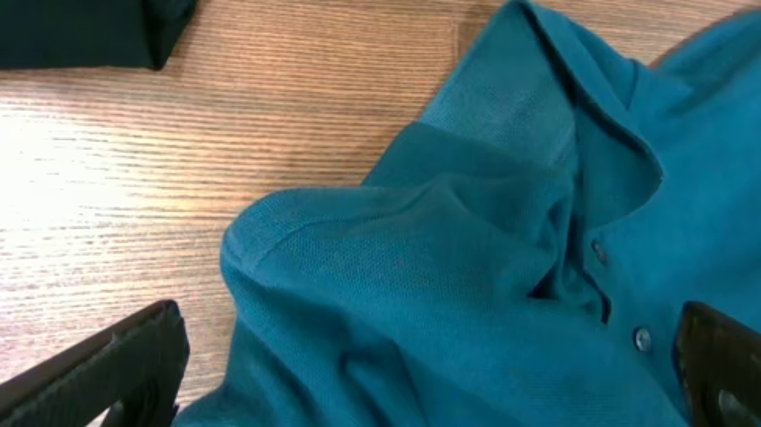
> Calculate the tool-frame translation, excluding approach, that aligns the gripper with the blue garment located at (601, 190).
Right by 8.6 cm; down by 6.1 cm.
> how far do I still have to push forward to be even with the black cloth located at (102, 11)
About 11.3 cm.
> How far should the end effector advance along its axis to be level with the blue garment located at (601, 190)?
About 15.2 cm.
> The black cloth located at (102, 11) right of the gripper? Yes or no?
No.
